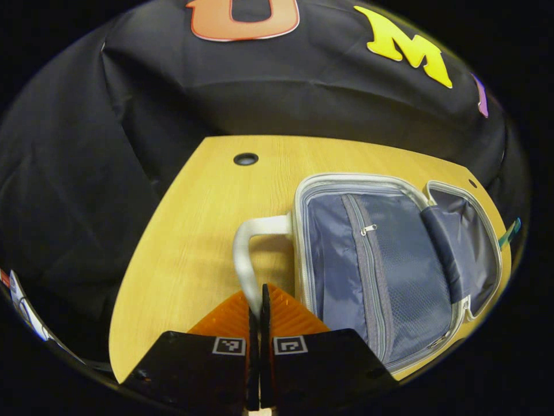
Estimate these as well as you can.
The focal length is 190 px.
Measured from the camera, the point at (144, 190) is 43 cm away.
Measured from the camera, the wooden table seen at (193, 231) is 24 cm away.
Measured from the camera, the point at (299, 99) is 39 cm away.
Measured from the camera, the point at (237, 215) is 27 cm away.
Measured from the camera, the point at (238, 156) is 38 cm away.
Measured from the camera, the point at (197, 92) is 35 cm away.
